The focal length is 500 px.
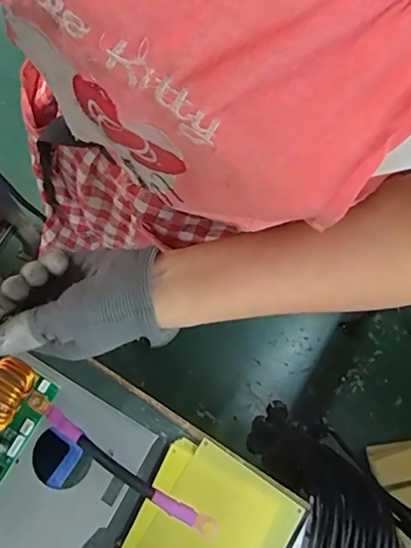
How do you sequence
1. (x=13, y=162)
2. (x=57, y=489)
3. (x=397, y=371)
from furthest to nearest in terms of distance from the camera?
(x=397, y=371) > (x=13, y=162) > (x=57, y=489)

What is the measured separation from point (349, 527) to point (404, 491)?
2.555 ft

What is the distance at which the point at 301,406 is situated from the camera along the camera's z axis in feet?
4.280

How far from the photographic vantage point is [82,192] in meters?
0.423

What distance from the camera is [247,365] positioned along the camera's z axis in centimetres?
134.6

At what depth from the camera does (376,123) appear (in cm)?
18.1

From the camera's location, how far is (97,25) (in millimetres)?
202

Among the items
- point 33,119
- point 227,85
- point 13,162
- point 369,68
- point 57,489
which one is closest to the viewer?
point 369,68

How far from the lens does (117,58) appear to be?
0.211m

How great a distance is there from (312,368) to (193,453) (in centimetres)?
83.6

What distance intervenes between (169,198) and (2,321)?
5.77 inches

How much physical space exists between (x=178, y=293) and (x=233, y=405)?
3.322 feet

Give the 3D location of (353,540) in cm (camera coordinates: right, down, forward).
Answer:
(14.9, 27.1, 56.8)

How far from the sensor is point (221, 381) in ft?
4.430

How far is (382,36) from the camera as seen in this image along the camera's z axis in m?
0.165

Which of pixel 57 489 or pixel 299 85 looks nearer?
pixel 299 85

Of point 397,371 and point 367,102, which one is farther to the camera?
point 397,371

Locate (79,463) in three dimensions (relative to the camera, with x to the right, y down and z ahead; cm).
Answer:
(-11.6, 17.1, 47.2)

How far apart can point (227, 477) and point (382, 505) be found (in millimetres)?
187

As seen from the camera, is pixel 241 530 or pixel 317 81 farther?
pixel 241 530

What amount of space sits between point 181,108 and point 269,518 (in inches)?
18.67

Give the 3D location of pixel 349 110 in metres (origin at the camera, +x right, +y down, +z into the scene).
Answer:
(0.052, -0.060, 0.183)

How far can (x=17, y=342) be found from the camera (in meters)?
0.339
